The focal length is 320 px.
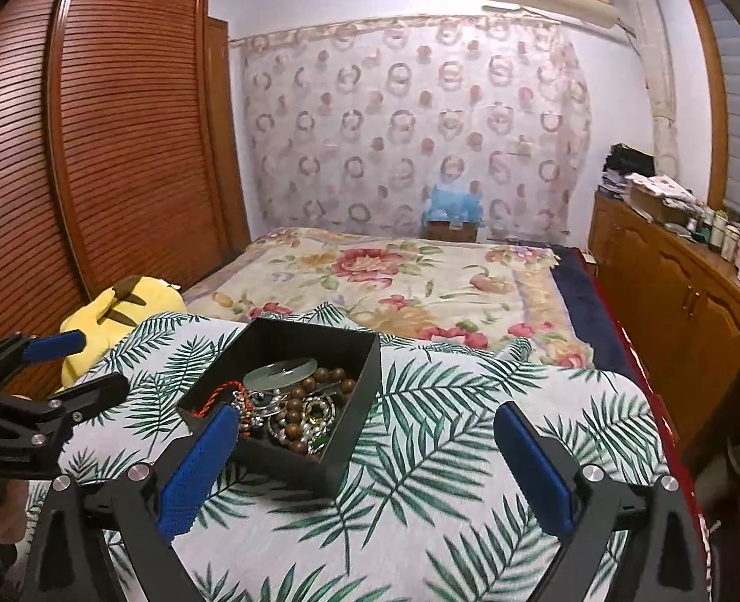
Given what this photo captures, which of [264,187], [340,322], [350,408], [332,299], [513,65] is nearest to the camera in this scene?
[350,408]

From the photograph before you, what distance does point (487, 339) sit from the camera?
757 millimetres

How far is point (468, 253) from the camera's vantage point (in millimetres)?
1237

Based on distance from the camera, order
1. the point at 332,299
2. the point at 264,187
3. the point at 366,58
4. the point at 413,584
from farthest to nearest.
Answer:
1. the point at 264,187
2. the point at 366,58
3. the point at 332,299
4. the point at 413,584

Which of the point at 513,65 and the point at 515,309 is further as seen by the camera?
the point at 513,65

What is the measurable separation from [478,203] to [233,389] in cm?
192.2

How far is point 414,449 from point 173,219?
117.2cm

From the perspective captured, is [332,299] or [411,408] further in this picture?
[332,299]

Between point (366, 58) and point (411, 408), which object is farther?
point (366, 58)

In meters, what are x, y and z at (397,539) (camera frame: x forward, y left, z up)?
(0.162, -0.018, -0.153)

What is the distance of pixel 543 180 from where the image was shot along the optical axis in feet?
5.51

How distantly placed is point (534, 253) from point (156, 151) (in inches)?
60.70

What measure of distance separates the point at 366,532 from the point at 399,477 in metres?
0.05

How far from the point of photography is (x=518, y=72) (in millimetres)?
1396

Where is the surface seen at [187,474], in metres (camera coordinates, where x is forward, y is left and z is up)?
(0.067, 0.051, -0.047)

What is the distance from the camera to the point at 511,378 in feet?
0.90

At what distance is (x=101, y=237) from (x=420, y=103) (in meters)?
1.81

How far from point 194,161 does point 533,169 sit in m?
1.85

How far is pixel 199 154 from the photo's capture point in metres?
1.07

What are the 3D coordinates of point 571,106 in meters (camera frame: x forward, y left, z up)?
(1.387, -1.247, 1.225)

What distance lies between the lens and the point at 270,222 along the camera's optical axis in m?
2.29

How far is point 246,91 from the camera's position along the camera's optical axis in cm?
178.7

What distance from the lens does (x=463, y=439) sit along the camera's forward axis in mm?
226
